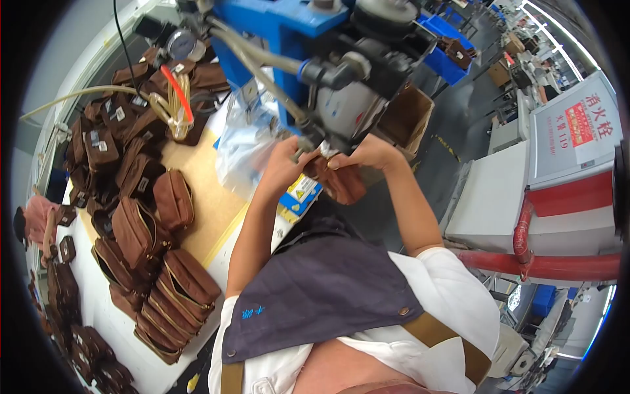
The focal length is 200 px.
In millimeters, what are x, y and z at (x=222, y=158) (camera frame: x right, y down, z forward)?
(-268, -88, 508)

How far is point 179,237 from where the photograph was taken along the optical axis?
500mm

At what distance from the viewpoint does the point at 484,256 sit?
2.768 ft

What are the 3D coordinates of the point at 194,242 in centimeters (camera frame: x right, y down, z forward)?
(-39.9, 16.5, 53.6)

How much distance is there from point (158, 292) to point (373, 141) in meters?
0.69

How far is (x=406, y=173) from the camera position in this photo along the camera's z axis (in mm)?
363

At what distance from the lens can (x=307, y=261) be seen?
319mm

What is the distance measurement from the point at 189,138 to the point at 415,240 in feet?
2.25

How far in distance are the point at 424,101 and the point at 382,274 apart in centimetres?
94.1

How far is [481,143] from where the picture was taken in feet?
5.04

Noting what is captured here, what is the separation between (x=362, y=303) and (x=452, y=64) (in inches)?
59.03

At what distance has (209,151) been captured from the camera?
578 millimetres

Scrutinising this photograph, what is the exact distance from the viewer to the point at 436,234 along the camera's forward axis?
1.169ft

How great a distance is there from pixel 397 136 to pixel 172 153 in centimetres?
108.5

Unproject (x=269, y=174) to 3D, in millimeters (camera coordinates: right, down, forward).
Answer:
(-82, -25, 317)

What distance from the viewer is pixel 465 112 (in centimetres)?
161.5

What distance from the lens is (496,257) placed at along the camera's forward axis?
750mm

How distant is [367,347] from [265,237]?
0.26 m
